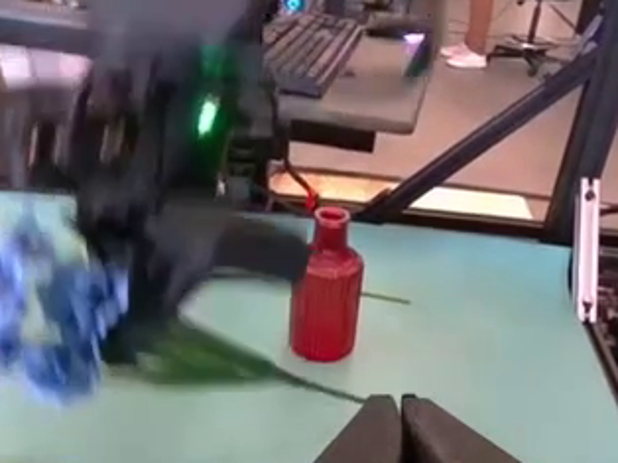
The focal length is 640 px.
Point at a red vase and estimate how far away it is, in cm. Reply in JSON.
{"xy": [327, 292], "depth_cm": 51.0}
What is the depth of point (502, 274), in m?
0.680
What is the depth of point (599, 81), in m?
0.605
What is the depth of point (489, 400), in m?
0.520
